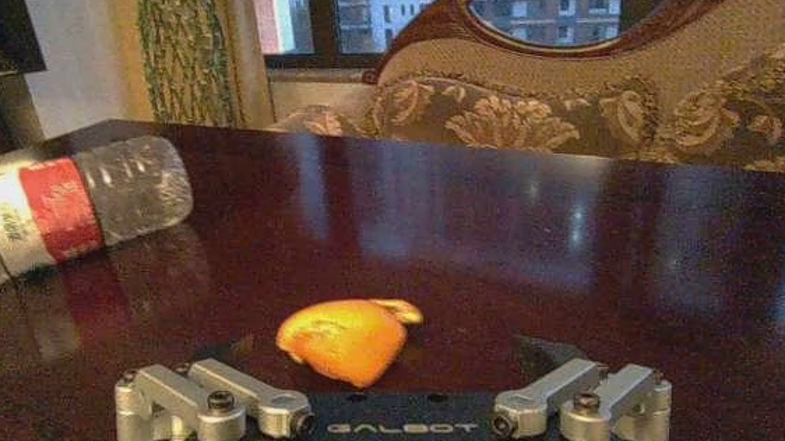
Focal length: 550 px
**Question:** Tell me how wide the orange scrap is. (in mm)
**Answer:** 43 mm

